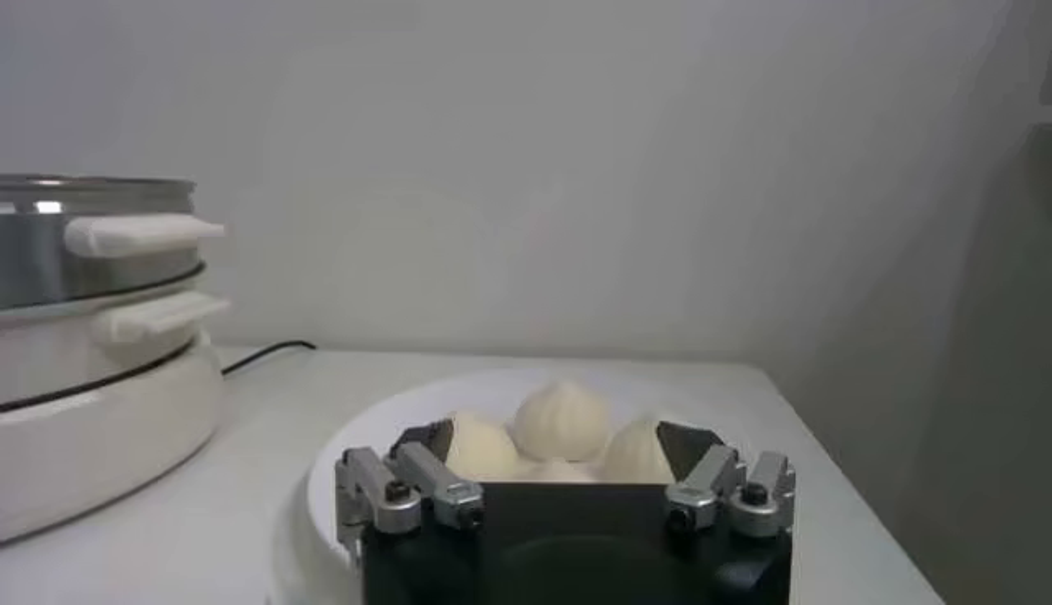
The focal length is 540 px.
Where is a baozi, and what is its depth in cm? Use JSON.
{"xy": [564, 418], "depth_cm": 41.8}
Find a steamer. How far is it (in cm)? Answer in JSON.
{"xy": [99, 329], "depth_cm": 34.6}
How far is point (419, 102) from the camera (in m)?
0.63
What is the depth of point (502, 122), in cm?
62.0
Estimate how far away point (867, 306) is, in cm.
62.5
